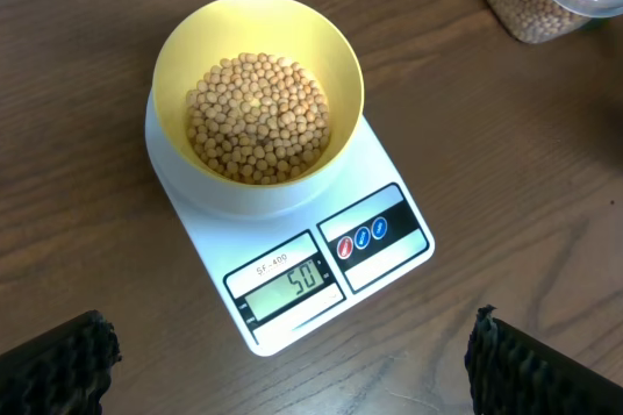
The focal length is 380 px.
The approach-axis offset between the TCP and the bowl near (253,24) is 18.9 centimeters.
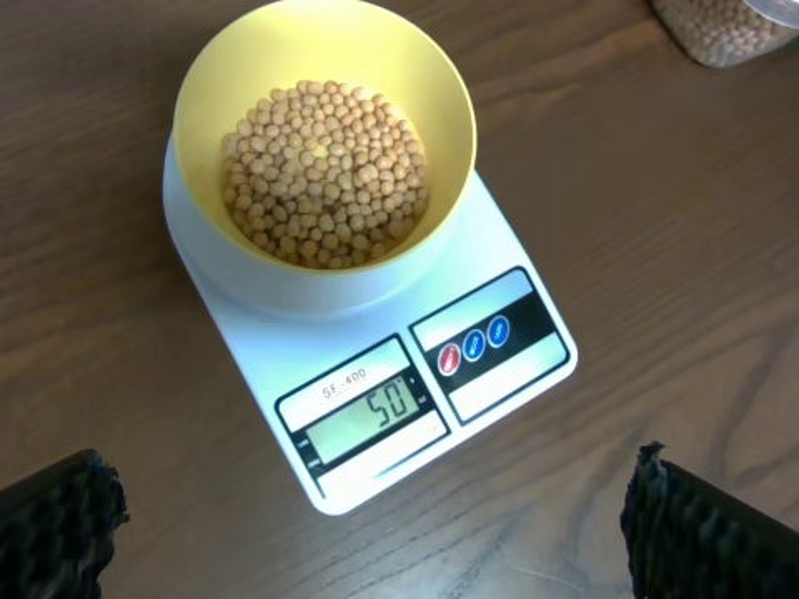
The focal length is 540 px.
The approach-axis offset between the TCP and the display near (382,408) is 13.6 centimeters.
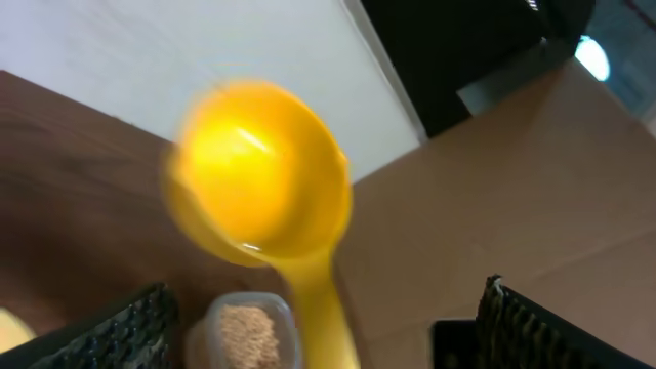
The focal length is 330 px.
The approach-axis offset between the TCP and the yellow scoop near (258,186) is 4.1 centimeters.
